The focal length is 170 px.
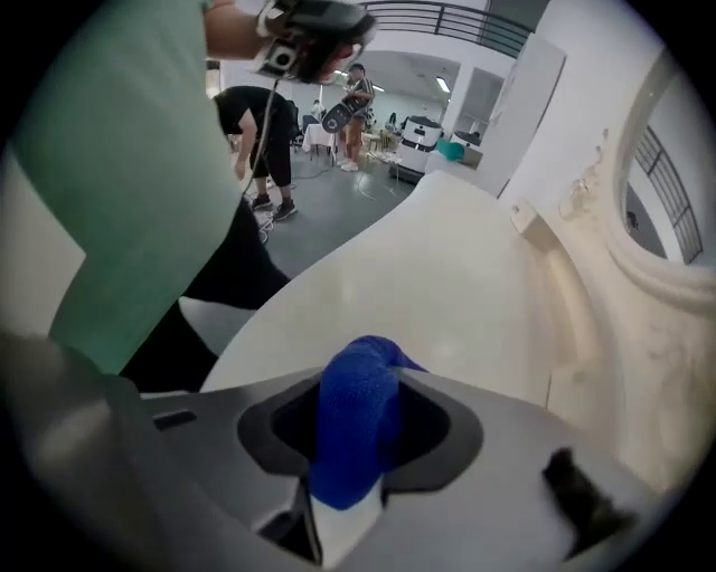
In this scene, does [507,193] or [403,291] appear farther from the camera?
[507,193]

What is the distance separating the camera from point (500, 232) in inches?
12.48

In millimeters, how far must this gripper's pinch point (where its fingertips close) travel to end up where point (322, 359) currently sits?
25

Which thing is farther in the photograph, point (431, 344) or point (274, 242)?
point (274, 242)

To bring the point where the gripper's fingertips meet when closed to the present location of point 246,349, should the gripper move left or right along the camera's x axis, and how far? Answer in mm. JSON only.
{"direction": "left", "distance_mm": 82}

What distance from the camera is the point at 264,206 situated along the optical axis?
1582mm

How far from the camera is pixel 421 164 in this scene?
2238 mm

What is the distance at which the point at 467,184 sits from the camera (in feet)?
1.684

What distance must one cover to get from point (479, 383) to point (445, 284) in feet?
0.365

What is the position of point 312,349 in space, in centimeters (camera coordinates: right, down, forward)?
(-3.7, 4.9, 12.3)

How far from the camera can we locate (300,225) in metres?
1.467

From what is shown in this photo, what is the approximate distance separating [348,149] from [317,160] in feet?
2.461

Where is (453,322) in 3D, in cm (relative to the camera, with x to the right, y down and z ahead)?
(9.4, 3.7, 15.7)

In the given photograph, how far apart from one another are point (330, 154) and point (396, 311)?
342.3 cm

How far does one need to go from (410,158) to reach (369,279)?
3.001 metres

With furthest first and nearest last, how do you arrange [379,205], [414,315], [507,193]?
[379,205]
[507,193]
[414,315]

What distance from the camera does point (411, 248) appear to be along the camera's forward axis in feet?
0.703

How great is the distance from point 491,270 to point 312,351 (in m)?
0.268

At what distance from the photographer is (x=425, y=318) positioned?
0.507ft

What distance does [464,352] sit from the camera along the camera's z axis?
13.9 centimetres

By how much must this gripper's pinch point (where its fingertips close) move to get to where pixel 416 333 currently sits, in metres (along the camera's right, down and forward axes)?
(0.057, -0.011, 0.037)

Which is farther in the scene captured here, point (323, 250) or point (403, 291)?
point (323, 250)

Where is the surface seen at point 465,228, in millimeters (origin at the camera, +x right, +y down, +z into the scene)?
(202, -111, 284)

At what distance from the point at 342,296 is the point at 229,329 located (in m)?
1.105

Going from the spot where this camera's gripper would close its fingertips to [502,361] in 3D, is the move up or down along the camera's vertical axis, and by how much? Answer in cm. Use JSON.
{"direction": "down", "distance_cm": 2.5}

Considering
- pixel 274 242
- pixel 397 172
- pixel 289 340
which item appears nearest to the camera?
pixel 289 340

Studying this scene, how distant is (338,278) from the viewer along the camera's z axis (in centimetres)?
16.7
